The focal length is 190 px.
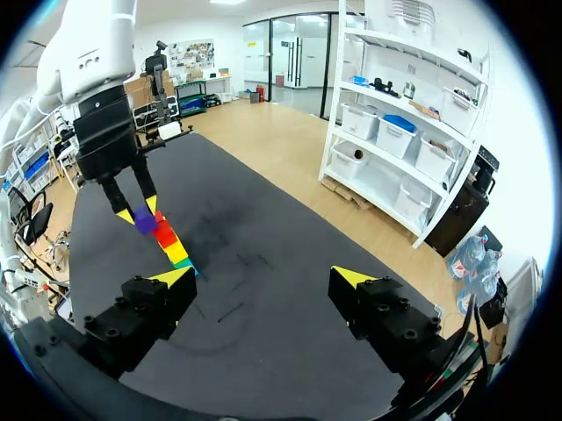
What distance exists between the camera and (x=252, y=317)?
0.277 meters

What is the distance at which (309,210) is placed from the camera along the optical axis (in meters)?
0.463

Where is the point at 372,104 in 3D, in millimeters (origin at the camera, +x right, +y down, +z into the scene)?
(942, -908, 1322)

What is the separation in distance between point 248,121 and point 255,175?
2.586 metres

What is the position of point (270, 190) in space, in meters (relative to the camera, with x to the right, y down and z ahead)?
(0.002, -0.038, 0.518)

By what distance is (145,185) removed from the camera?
0.219 metres

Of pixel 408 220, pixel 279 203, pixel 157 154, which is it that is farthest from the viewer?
pixel 408 220

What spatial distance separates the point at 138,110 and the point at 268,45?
2788 millimetres

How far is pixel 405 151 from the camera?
0.981 m

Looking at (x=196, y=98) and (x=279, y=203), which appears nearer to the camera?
(x=279, y=203)

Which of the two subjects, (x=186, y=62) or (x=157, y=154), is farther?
(x=186, y=62)

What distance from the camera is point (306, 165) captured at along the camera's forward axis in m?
1.912

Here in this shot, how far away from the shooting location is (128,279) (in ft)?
0.984

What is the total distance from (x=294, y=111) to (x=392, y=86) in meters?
2.380

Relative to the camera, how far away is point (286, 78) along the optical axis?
3.110 meters

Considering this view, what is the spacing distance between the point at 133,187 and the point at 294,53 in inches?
142.04

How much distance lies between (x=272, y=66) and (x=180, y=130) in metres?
2.457

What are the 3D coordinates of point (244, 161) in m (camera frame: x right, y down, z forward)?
(-0.264, -0.455, 1.940)

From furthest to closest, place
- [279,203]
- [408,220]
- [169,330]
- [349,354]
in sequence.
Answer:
[408,220] > [279,203] > [349,354] > [169,330]

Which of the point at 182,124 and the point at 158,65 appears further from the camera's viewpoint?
the point at 182,124

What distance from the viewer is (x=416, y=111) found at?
0.783 m

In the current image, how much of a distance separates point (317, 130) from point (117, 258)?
2853mm

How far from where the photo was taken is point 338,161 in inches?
58.35
